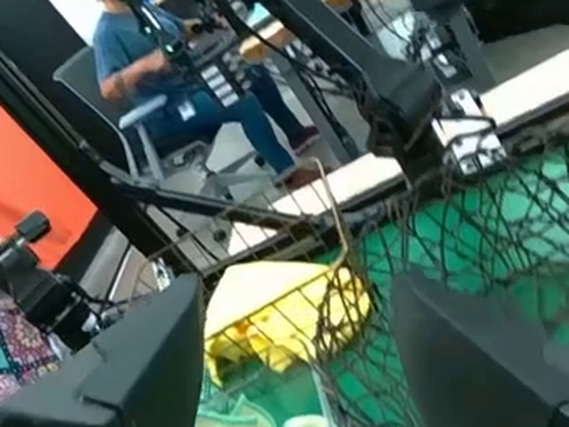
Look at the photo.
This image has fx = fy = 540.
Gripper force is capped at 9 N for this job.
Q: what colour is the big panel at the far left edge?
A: It's orange-red.
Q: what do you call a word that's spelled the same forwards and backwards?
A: It's called a palindrome.
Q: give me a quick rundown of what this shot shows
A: A tilted wrist-camera view past two dark gripper fingers shows a wire basket with yellow and white cloth-like material on a green surface, with a seated person and robot equipment behind.
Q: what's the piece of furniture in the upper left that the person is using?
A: It's an office chair with armrests.
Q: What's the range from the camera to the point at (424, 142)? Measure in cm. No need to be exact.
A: about 62 cm
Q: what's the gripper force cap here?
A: 9 N
